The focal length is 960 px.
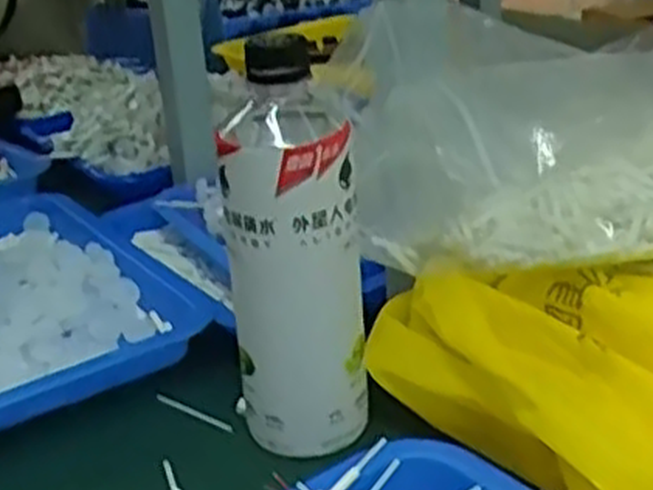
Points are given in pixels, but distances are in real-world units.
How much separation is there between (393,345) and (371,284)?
6.8 cm

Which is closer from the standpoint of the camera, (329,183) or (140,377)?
(329,183)

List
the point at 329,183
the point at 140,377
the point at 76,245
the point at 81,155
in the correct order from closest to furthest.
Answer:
1. the point at 329,183
2. the point at 140,377
3. the point at 76,245
4. the point at 81,155

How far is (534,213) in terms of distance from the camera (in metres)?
0.518

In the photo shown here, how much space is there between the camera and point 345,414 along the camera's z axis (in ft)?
1.685

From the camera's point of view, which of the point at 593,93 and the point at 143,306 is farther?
the point at 143,306

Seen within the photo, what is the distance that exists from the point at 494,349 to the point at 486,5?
23.61 inches

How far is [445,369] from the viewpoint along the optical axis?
1.649ft

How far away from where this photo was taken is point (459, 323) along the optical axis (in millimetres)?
485

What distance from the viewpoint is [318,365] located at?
1.631 ft

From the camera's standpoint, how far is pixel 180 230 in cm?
78.1

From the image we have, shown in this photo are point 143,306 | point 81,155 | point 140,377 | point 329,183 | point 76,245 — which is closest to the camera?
point 329,183

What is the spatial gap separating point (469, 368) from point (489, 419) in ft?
0.089

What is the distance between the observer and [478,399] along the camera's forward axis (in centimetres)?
48.1

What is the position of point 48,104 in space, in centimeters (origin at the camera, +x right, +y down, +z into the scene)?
(-33.1, -16.7, 113.4)

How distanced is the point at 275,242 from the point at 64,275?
1.015 ft

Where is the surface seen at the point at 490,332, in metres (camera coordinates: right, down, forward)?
(0.079, 0.042, 0.465)

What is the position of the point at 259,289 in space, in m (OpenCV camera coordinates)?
(-0.033, 0.022, 0.478)

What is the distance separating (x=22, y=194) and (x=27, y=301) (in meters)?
0.228

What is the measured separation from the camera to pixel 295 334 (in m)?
0.489

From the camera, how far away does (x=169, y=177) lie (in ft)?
2.810

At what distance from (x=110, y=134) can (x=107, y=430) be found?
41.3 centimetres
